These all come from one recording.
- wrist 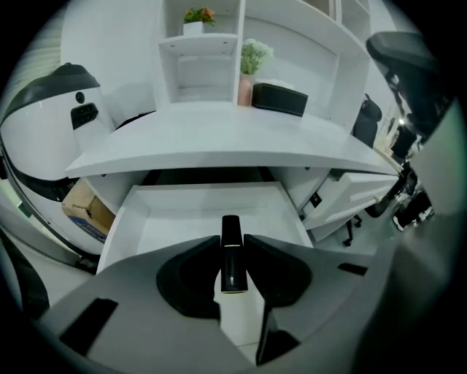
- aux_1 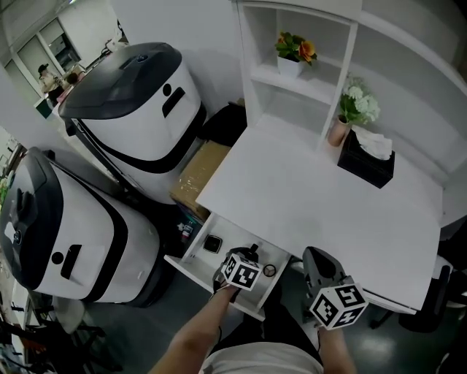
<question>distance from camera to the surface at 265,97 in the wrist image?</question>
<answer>It's 329 millimetres away.</answer>
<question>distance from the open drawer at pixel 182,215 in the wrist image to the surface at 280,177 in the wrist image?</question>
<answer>About 264 millimetres, straight-line.</answer>
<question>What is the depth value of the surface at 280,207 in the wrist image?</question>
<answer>219 millimetres from the camera.</answer>
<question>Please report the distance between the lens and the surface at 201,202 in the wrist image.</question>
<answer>The camera is 247 millimetres from the surface at 201,202 in the wrist image.</answer>
